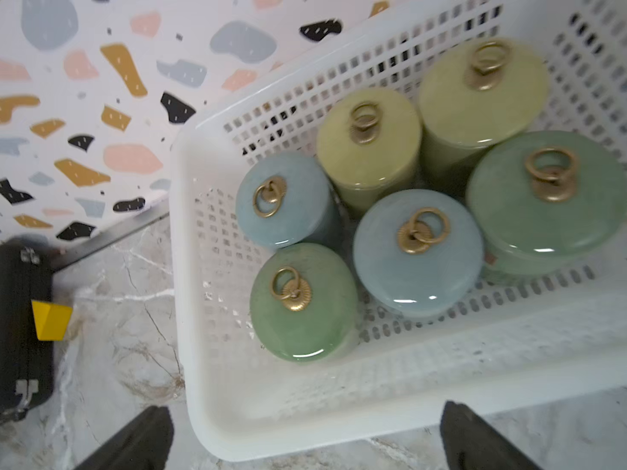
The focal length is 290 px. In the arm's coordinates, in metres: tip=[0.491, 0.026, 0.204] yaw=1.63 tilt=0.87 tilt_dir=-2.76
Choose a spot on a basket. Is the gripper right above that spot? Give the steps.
Basket: pixel (623, 341)
Going straight down, the gripper lands at: (360, 398)
Offset right in the picture: about 0.130 m
Offset up in the picture: about 0.028 m
Picture right, in the arm's axes = (cos(yaw), sin(yaw)) = (cos(1.63), sin(1.63)) = (-0.059, 0.998)
Picture up, in the arm's axes = (-sin(yaw), cos(yaw)) = (-0.998, -0.059)
Move = offset right * picture right + offset up * picture up = 0.130 * (-0.059, 0.998) + 0.028 * (-0.998, -0.059) = (-0.036, 0.128) m
Target = tip + move = (0.491, 0.026) + (-0.036, 0.128) = (0.455, 0.154) m
Distance to move = sqrt((-0.036)^2 + 0.128^2) = 0.133 m
Lined up (within 0.02 m)? 0.133 >= 0.02, so no
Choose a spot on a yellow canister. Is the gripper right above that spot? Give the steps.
Yellow canister: pixel (483, 91)
Going straight down, the gripper lands at: (360, 398)
Offset right in the picture: about 0.095 m
Offset up in the picture: about 0.177 m
Picture right, in the arm's axes = (cos(yaw), sin(yaw)) = (cos(1.63), sin(1.63)) = (-0.059, 0.998)
Picture up, in the arm's axes = (-sin(yaw), cos(yaw)) = (-0.998, -0.059)
Move = offset right * picture right + offset up * picture up = 0.095 * (-0.059, 0.998) + 0.177 * (-0.998, -0.059) = (-0.182, 0.084) m
Target = tip + move = (0.491, 0.026) + (-0.182, 0.084) = (0.309, 0.110) m
Distance to move = sqrt((-0.182)^2 + 0.084^2) = 0.200 m
Lined up (within 0.02 m)? 0.200 >= 0.02, so no
